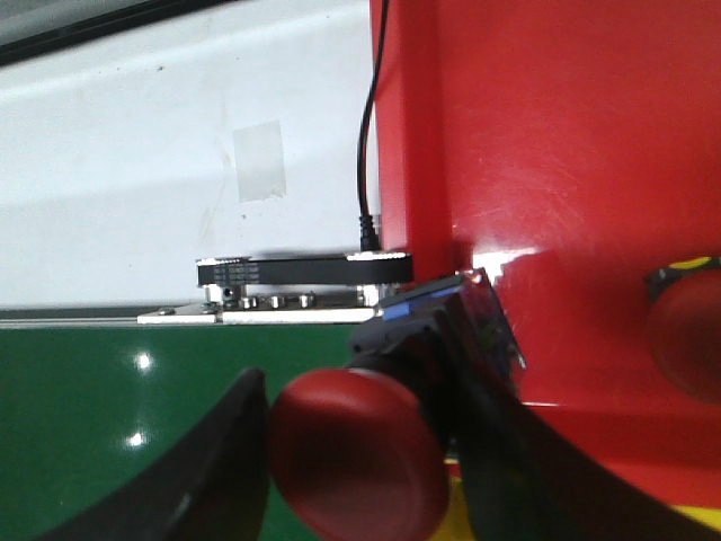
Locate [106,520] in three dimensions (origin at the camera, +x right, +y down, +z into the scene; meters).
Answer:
(-0.030, 0.031, 0.067)

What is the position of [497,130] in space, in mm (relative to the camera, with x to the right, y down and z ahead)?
(64, -58, 252)

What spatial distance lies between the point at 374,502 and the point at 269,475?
25mm

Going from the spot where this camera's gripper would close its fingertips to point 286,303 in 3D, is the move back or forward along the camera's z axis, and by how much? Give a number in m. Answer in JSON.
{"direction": "forward", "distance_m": 0.117}

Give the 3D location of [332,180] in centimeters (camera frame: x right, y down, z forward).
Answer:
(-1.3, -4.0, 28.8)

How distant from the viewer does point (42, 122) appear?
37.3 centimetres

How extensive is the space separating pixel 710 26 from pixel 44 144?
0.379 m

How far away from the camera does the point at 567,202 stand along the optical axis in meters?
0.241

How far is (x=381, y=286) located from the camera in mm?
203

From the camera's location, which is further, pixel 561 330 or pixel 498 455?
pixel 561 330

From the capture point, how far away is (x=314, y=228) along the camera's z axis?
0.961 feet

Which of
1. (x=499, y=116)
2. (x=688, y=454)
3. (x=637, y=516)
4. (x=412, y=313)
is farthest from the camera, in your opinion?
(x=499, y=116)

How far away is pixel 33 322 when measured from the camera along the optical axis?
287mm

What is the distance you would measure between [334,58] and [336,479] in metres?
0.238

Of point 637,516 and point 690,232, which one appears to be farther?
point 690,232

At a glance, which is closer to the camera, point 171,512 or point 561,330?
point 171,512

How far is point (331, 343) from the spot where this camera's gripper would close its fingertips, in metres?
0.095

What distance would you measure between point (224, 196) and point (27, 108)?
172 millimetres

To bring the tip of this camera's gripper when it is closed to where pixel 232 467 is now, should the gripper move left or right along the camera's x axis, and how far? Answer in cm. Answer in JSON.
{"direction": "left", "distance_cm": 2.0}

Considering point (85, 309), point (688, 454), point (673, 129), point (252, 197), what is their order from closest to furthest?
point (688, 454) → point (673, 129) → point (252, 197) → point (85, 309)

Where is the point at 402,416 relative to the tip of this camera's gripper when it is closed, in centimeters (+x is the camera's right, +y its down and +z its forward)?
(0.4, -0.6, -2.7)

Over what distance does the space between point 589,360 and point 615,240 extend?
0.052m

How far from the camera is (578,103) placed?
0.239 meters

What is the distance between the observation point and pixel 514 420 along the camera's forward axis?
0.086 m

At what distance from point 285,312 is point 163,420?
81mm

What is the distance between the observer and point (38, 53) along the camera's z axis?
1.224 feet

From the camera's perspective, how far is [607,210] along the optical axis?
235 millimetres
